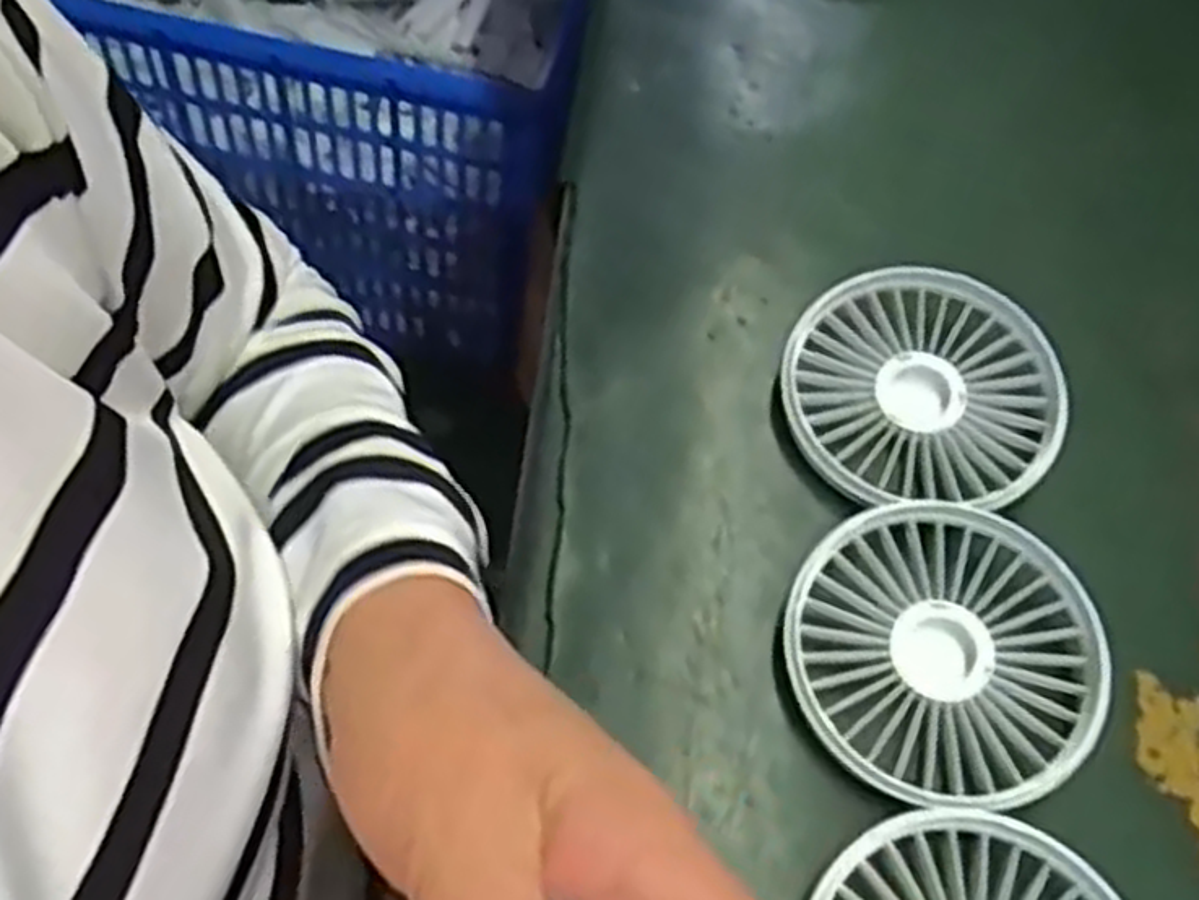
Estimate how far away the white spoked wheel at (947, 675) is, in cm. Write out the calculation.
Edge pixels: (783, 655), (1109, 655)
Actual size ≈ 9.3 cm
Size in the image = 1109 − 783 = 326 px
Focal length ≈ 1140 px
Distance from the camera = focal length × actual size ÷ size in the image = 1140 × 9.3 ÷ 326 = 32.5 cm
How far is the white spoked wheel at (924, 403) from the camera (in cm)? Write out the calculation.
Edge pixels: (779, 387), (1067, 387)
Actual size ≈ 9.4 cm
Size in the image = 1067 − 779 = 288 px
Distance from the camera = focal length × actual size ÷ size in the image = 1140 × 9.4 ÷ 288 = 37.2 cm
